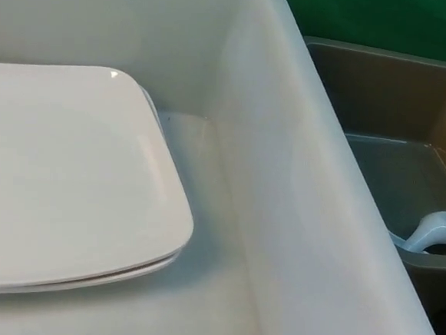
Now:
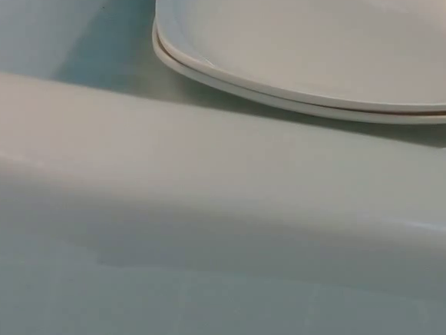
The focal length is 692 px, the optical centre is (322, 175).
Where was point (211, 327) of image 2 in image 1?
out of view
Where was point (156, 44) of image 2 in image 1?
out of view
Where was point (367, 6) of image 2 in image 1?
[48, 132]
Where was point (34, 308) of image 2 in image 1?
out of view
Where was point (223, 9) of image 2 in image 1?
out of view
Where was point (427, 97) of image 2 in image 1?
[94, 258]
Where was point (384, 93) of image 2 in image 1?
[52, 258]
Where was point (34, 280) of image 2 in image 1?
out of view
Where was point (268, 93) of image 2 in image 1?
out of view
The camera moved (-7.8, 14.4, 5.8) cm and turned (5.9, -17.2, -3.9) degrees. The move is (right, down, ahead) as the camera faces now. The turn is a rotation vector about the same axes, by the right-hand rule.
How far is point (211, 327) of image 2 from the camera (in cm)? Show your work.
Same point in image 1: out of view, so can't triangulate
Depth ≈ 17.3 cm
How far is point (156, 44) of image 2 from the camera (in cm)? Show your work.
Same point in image 1: out of view, so can't triangulate
Depth ≈ 40.1 cm
